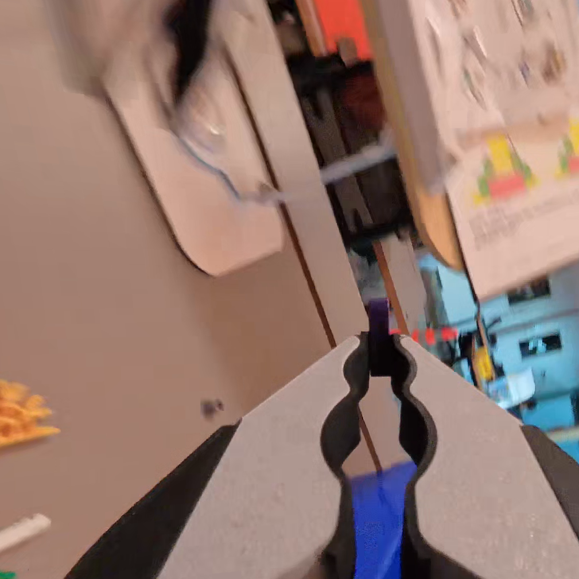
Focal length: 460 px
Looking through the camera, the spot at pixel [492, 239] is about 12 inches away.
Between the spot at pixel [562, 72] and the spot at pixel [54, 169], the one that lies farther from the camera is the spot at pixel [562, 72].
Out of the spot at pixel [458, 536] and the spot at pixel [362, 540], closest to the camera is the spot at pixel [458, 536].
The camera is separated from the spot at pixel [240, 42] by 21 inches.
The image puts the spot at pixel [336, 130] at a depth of 57 inches.
